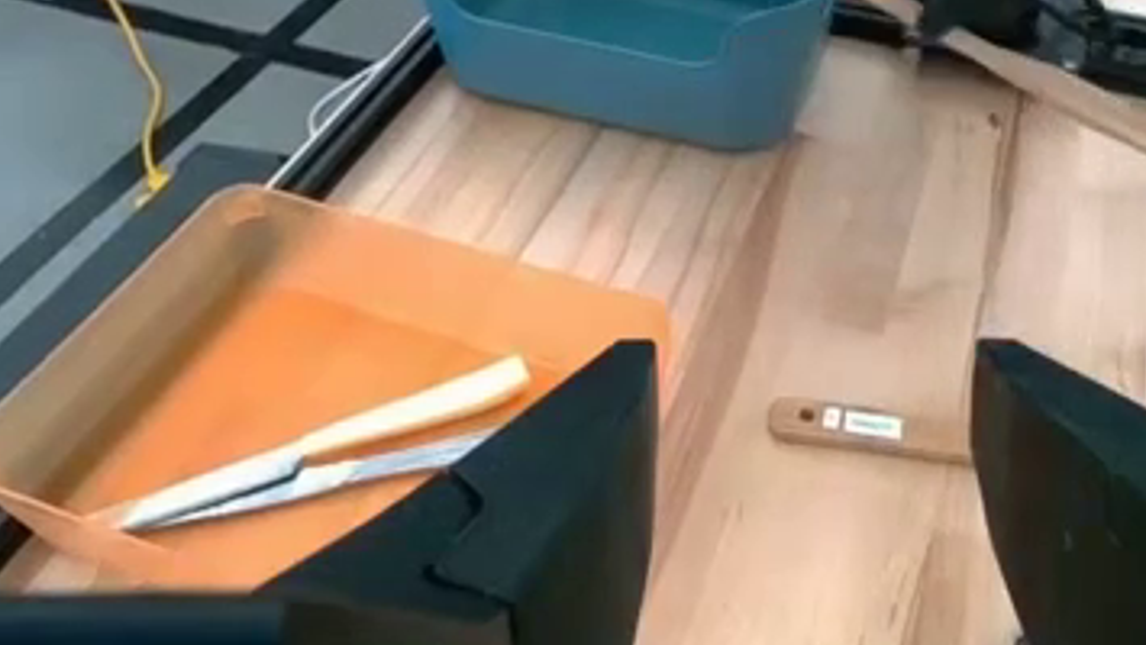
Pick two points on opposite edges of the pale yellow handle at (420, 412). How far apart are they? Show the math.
Physical span ≈ 11.1 cm
Edge pixels: (301, 457), (528, 372)
Apparent span = √((528 − 301)² + (457 − 372)²) = 242 px
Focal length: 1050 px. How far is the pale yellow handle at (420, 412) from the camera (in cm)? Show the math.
Distance = focal length × physical span ÷ apparent span = 1050 × 11.1 ÷ 242 = 48.2 cm
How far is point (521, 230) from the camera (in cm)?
61.6
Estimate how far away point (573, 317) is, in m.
0.510
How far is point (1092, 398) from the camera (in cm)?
9.0
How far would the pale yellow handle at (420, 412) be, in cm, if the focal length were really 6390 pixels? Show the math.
Distance = focal length × physical span ÷ apparent span = 6390 × 11.1 ÷ 242 = 293.1 cm
